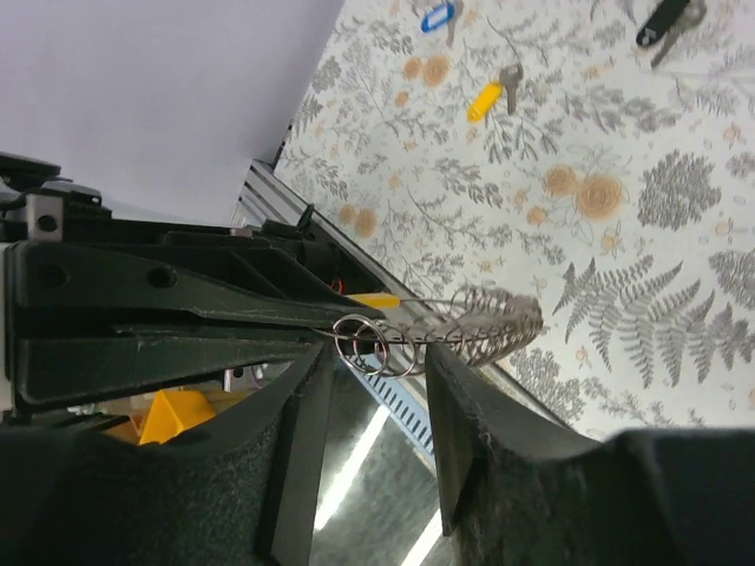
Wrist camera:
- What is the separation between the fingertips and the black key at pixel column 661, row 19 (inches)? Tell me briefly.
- approx 15.9 inches
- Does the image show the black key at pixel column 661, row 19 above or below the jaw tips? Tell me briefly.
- In the image, the black key at pixel column 661, row 19 is above the jaw tips.
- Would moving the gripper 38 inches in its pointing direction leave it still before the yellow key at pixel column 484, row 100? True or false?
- false
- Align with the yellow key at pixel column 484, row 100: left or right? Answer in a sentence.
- I'd say right.
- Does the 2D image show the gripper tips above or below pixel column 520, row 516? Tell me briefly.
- The gripper tips appear above pixel column 520, row 516 in the 2D image.
